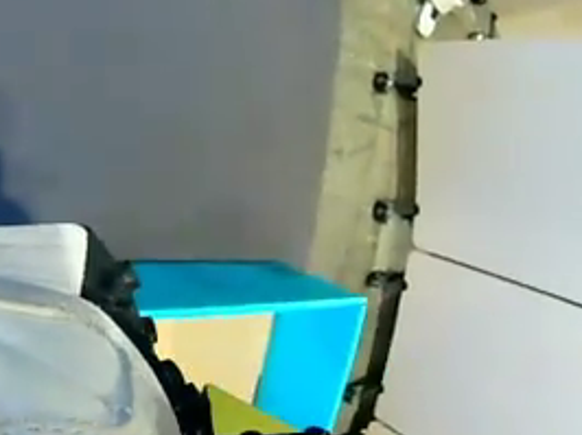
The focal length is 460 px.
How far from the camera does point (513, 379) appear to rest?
4.820 feet

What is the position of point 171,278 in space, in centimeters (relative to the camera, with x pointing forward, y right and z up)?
(41.0, -10.8, -5.7)

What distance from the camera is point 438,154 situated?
1734 mm

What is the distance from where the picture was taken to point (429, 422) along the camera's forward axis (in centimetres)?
176.2

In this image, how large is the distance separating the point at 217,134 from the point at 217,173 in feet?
0.138

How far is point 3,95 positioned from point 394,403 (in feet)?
6.566

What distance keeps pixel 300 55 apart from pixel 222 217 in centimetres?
21.4

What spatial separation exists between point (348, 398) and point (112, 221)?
6.069 ft

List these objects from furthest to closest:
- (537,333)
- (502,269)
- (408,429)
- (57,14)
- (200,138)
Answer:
(408,429)
(502,269)
(537,333)
(200,138)
(57,14)

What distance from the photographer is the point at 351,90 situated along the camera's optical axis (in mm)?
1655

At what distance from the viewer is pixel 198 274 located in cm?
44.1

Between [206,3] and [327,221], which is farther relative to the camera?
[327,221]

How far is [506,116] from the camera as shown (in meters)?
1.467

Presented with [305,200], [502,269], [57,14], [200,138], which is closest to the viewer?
[57,14]

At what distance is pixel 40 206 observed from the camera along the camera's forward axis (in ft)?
1.224

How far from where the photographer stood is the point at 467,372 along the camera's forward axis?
1.637 m

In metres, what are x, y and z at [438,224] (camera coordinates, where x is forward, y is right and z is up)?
(1.761, 0.590, -0.025)

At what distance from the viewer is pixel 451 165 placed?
1.692 meters

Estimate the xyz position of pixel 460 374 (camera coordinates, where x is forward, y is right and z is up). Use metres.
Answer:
(1.659, 0.696, -0.597)

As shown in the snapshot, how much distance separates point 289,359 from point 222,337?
8.7 centimetres

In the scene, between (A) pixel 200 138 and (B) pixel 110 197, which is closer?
(B) pixel 110 197

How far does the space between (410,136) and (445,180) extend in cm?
29.6

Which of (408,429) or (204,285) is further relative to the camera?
(408,429)
